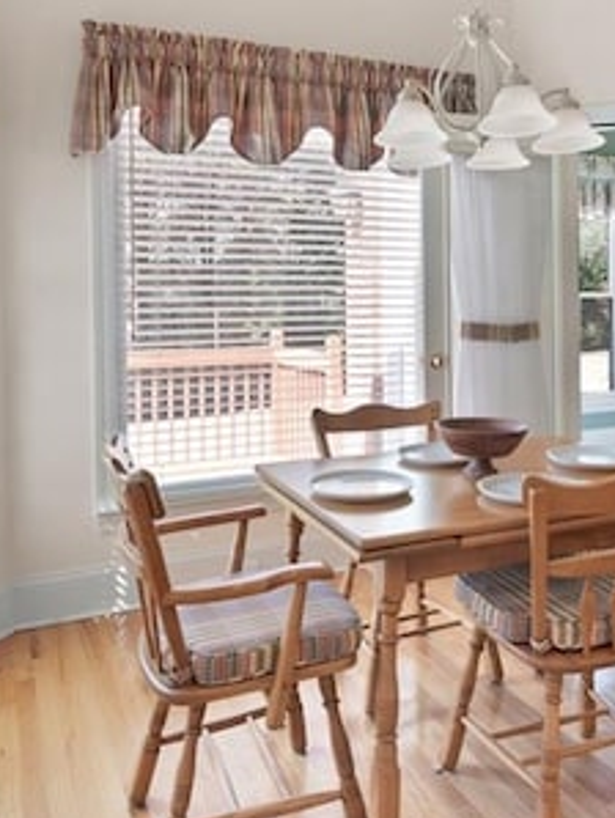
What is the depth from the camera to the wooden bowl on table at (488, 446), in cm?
232.6
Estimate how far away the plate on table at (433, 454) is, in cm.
254.3
